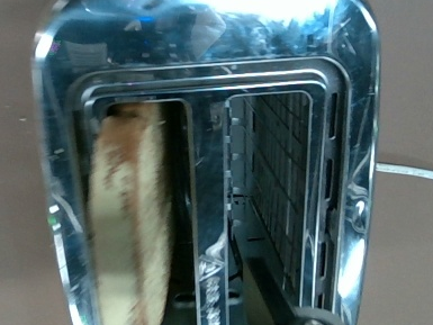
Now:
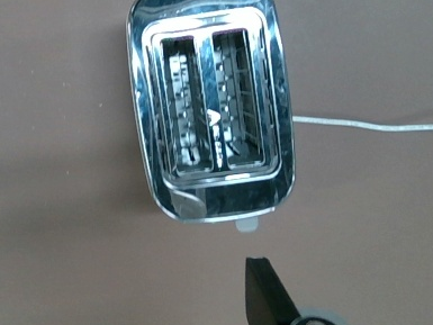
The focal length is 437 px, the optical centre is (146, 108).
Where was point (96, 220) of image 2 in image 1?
[20, 278]
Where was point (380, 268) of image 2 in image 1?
out of view
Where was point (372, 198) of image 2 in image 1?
[419, 270]
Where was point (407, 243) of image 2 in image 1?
out of view
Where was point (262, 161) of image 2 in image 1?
out of view
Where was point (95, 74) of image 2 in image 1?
[13, 71]
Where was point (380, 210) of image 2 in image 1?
[426, 285]
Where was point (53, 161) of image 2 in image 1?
out of view
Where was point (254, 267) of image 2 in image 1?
on the gripper
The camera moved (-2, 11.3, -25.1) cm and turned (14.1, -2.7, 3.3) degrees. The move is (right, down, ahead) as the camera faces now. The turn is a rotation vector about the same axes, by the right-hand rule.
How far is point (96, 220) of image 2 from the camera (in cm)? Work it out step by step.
In image 1: (20, 278)
Lens distortion: small
Without the rotation = (20, 278) rotated by (-14.1, 2.7, -3.3) degrees = (40, 422)
Shift in y = 422 - 220 = 202 px
Pixels from centre = 422 - 108 = 314 px
Depth = (focal length * move down - pixels from centre * move ahead) / shift = (437 * 11.3 - 314 * (-25.1)) / 202 = (4938.1 - (-7881.4)) / 202 = 12819.5 / 202 = 63.5 cm
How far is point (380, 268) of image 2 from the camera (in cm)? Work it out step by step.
In image 1: out of view, so can't triangulate
Depth ≈ 62.2 cm
